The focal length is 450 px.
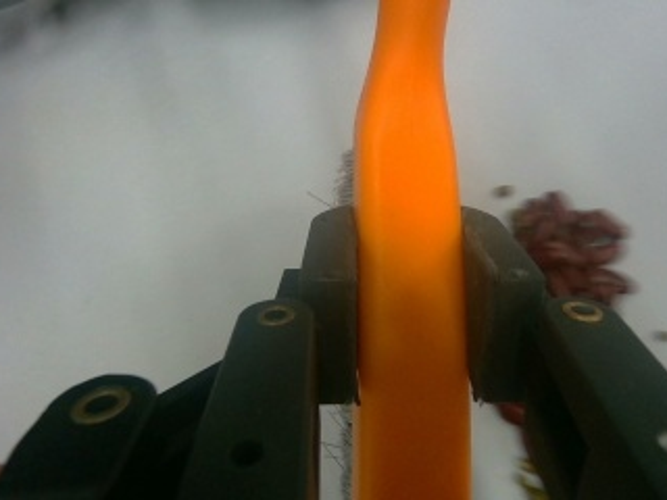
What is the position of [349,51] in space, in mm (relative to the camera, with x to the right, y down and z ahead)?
(8, -93, 210)

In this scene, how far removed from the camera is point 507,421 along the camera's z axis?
0.155 metres

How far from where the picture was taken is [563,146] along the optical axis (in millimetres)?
177

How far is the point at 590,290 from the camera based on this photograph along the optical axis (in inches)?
6.29

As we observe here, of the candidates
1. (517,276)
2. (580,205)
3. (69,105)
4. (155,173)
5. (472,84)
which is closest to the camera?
(517,276)

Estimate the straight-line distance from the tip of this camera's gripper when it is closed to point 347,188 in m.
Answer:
0.088

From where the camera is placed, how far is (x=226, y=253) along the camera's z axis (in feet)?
0.641

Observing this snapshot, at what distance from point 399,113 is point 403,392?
0.052 m

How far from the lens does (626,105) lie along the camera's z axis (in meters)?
0.177

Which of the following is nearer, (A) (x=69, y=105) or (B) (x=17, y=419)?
(B) (x=17, y=419)

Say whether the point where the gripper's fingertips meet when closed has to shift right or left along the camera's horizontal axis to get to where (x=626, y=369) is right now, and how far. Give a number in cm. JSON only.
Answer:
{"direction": "right", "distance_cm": 2.2}

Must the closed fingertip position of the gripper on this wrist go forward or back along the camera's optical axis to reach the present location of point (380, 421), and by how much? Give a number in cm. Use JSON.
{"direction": "back", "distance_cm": 2.6}

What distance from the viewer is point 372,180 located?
0.270 ft

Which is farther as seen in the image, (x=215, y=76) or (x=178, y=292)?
(x=215, y=76)

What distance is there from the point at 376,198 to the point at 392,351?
0.029 m

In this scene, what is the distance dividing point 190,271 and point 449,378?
13.9cm

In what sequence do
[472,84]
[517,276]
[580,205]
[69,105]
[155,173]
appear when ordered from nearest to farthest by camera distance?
[517,276] < [580,205] < [472,84] < [155,173] < [69,105]

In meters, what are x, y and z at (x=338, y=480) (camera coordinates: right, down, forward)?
(0.002, 0.083, 0.163)

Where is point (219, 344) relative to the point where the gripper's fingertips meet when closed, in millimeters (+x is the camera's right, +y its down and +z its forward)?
(-63, 30, 74)

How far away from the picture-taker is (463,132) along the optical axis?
0.617 feet

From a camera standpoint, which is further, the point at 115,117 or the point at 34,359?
the point at 115,117

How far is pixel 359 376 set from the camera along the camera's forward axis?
0.292ft

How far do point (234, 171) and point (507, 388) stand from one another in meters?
0.158

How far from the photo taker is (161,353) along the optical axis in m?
0.189

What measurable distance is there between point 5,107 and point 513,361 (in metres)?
0.274

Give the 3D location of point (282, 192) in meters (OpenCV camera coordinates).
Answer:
(-0.021, -0.025, 0.197)

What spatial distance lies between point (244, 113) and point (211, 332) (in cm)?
10.0
